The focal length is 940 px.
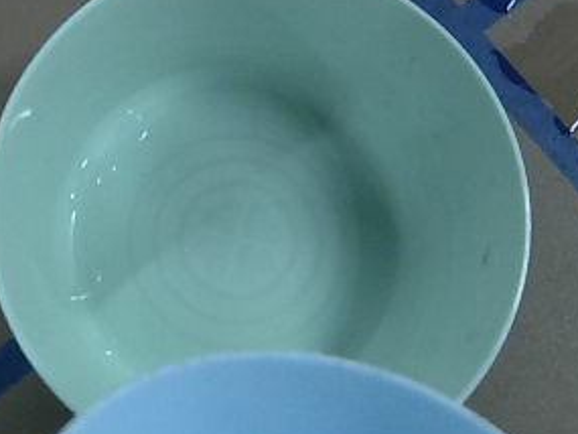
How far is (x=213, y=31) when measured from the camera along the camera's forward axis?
23.3 cm

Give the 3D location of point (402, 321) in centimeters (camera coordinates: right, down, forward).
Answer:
(2.8, 2.6, 23.4)

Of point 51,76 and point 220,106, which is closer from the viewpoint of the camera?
point 51,76

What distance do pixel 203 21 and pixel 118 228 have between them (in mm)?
56

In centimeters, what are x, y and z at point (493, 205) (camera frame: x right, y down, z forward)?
(4.7, -0.3, 22.1)

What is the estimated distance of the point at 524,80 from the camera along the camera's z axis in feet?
0.891

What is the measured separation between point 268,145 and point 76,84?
0.182 feet

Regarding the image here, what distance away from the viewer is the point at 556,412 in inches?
9.90

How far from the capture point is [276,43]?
0.779 ft

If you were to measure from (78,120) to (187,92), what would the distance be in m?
0.032

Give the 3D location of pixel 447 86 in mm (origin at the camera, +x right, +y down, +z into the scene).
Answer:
(37, -31, 225)

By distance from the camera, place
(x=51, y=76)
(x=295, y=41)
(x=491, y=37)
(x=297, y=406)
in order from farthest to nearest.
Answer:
(x=491, y=37), (x=295, y=41), (x=51, y=76), (x=297, y=406)

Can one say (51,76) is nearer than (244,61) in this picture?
Yes

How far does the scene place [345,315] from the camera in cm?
24.0

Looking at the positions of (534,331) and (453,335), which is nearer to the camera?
(453,335)

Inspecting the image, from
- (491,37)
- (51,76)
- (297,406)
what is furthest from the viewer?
(491,37)

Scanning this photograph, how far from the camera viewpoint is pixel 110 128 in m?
0.237

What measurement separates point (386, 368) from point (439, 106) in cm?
6.4

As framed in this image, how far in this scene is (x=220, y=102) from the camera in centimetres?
24.7

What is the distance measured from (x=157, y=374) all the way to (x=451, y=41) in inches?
4.39

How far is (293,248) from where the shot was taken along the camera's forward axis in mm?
243

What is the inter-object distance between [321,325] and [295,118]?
0.055 meters

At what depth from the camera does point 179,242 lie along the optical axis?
23.9 cm
